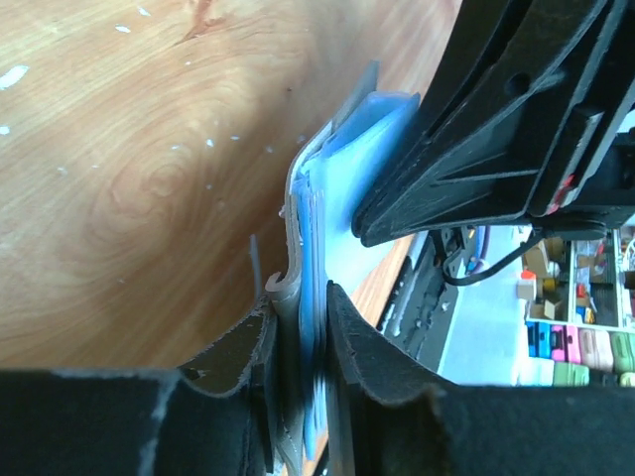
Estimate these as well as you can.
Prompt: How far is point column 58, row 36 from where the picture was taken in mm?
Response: 112

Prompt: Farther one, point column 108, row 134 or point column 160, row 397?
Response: point column 108, row 134

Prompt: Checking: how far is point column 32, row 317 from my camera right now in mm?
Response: 107

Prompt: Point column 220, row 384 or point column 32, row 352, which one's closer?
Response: point column 220, row 384

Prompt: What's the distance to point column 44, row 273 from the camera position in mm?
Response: 109

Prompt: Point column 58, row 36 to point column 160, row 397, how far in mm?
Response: 118

